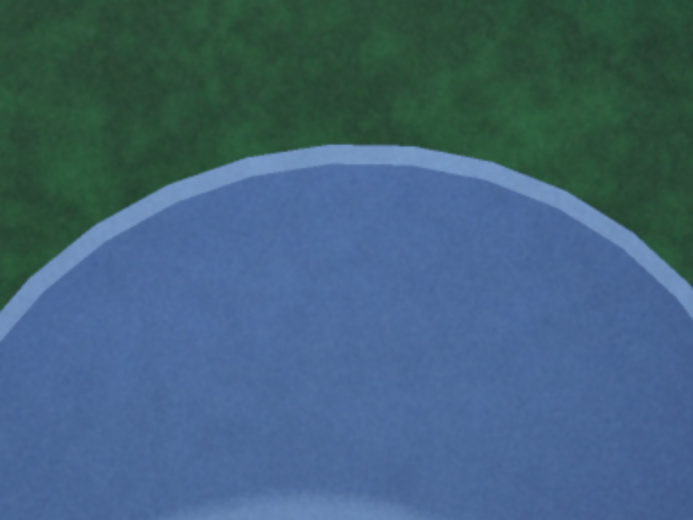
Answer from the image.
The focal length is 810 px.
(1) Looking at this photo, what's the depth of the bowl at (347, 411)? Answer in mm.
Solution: 179mm
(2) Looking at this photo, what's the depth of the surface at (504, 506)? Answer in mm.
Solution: 186mm
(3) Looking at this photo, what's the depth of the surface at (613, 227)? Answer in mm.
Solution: 135mm
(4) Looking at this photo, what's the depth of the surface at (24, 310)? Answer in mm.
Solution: 125mm
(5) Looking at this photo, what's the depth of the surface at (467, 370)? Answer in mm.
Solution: 180mm
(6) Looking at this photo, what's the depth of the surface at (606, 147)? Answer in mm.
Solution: 180mm
